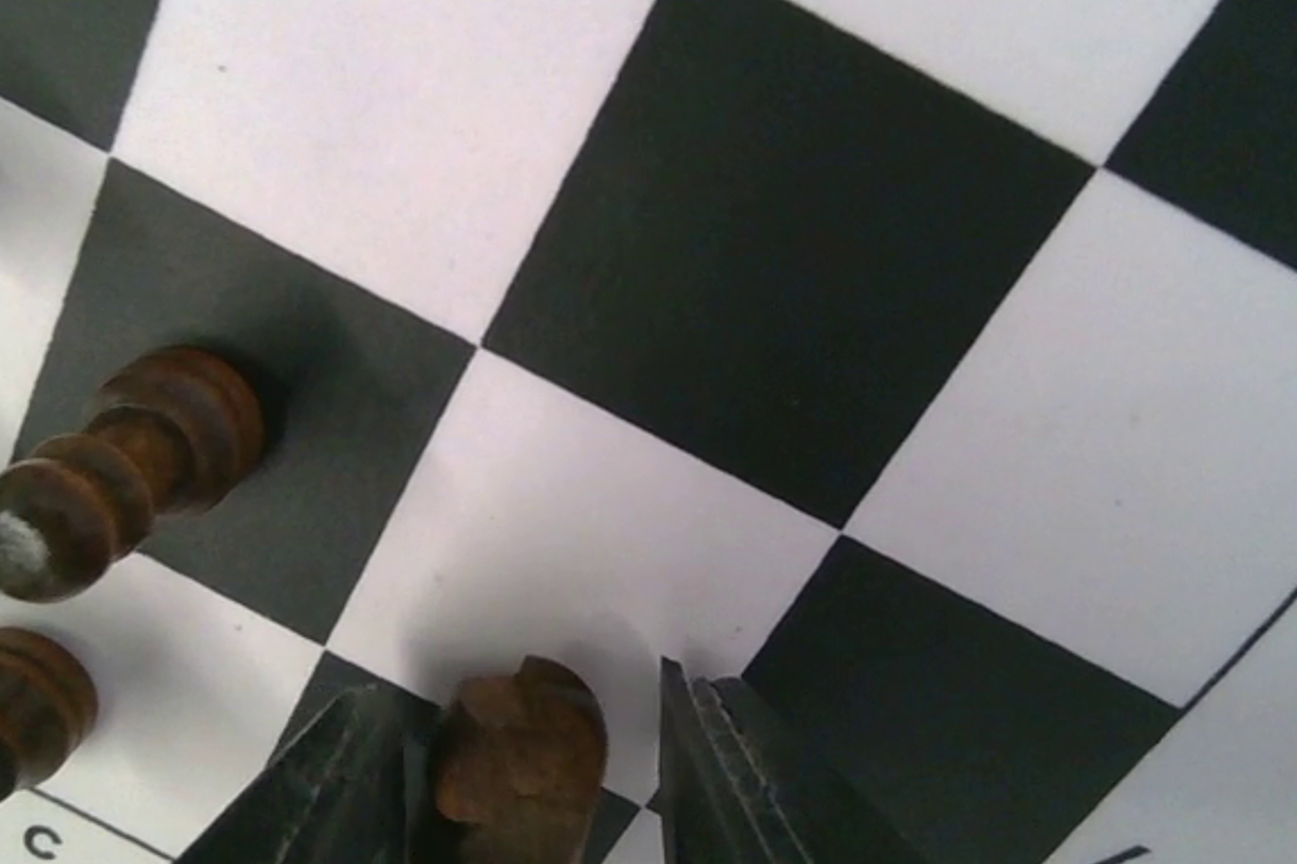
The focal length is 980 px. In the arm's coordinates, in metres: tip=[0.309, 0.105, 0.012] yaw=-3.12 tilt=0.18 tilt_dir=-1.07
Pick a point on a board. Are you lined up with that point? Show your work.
Board: at (810, 223)
Where the gripper would land: (549, 738)
Offset right in the picture ~ 0.022 m
Offset up in the picture ~ 0.050 m
Picture right, in the arm's axes = (cos(yaw), sin(yaw)) = (cos(-3.12), sin(-3.12)) = (-1.000, -0.022)
Picture up, in the arm's axes = (-sin(yaw), cos(yaw)) = (0.022, -1.000)
Move = offset right * picture right + offset up * picture up = 0.022 * (-1.000, -0.022) + 0.050 * (0.022, -1.000) = (-0.021, -0.050) m
Goal = tip + move = (0.309, 0.105) + (-0.021, -0.050) = (0.288, 0.055) m
Length of the move = sqrt((-0.021)**2 + (-0.050)**2) = 0.054 m
Lined up (within 0.02 m)? 0.054 >= 0.02, so no
